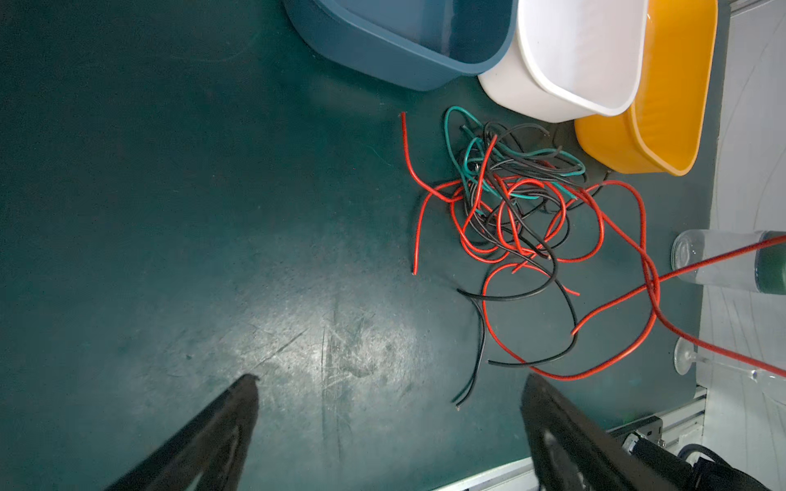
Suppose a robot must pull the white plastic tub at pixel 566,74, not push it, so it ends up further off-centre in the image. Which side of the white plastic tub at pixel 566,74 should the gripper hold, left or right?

right

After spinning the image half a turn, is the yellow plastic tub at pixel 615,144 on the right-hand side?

no

